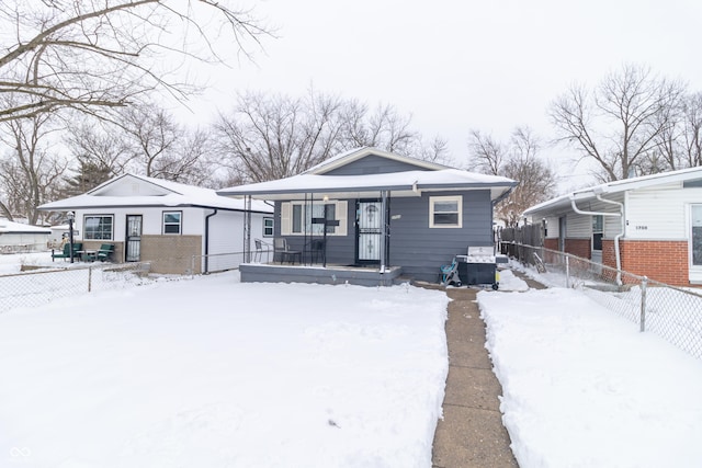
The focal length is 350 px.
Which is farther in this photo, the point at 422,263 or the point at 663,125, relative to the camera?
the point at 663,125

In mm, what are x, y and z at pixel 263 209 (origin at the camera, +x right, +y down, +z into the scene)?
(-3964, -1097, 15742)

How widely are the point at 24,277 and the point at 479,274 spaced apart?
1448 cm

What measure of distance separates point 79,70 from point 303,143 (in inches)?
935

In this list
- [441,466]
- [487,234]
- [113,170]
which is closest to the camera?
[441,466]

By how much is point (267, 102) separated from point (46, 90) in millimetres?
23507

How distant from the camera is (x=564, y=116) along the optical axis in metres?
27.4

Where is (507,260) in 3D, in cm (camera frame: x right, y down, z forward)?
(397, 67, 880)

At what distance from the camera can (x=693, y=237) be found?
8250 millimetres

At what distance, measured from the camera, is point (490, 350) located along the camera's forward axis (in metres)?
4.61

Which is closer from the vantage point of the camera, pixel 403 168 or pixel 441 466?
pixel 441 466

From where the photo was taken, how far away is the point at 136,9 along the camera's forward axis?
641 centimetres

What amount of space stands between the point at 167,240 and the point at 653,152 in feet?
109

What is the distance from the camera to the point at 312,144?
30359 millimetres

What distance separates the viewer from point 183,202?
38.9 ft

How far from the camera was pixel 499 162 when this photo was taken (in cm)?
3375

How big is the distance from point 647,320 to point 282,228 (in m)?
9.07

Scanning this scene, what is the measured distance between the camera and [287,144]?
30.5 m

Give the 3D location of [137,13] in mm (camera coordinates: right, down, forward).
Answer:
(-3946, -4078, 6406)

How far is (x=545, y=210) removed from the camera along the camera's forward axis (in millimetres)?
14258

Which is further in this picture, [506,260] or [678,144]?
[678,144]

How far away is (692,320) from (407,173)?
6.56 metres

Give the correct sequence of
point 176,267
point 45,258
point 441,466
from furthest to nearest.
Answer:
point 45,258
point 176,267
point 441,466
